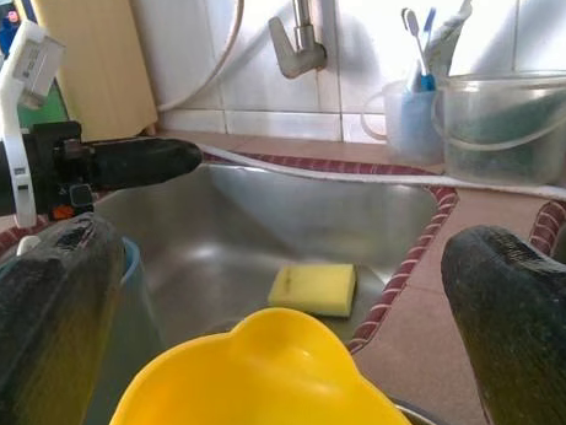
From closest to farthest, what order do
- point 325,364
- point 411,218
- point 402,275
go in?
point 325,364, point 402,275, point 411,218

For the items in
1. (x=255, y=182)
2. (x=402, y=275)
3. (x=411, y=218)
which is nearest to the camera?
(x=402, y=275)

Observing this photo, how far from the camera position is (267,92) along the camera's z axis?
0.68 meters

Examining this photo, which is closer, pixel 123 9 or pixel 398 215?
pixel 398 215

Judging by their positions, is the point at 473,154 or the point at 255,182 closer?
the point at 473,154

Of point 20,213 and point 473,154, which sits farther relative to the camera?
point 473,154

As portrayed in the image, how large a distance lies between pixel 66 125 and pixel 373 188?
34.3 cm

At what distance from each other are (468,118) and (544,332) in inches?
15.82

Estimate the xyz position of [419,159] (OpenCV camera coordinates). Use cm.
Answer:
(14.3, -5.7, 53.5)

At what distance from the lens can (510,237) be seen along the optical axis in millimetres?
92

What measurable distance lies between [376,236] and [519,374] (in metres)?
0.50

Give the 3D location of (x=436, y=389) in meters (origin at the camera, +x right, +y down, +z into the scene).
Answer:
(0.080, 0.093, 0.264)

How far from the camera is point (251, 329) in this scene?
7.86 inches

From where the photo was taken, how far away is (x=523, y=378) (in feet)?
0.25

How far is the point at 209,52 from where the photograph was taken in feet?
2.29

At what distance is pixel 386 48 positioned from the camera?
22.48 inches

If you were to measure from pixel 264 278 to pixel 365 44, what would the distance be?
0.32 m

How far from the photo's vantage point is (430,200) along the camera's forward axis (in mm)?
492

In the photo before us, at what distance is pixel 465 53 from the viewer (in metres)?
0.53

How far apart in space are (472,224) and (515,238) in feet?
1.14

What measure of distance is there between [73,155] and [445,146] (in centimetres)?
34.0

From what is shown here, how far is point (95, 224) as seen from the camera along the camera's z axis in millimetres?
90

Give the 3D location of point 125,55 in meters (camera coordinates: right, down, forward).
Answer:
(-0.231, -0.230, 0.705)
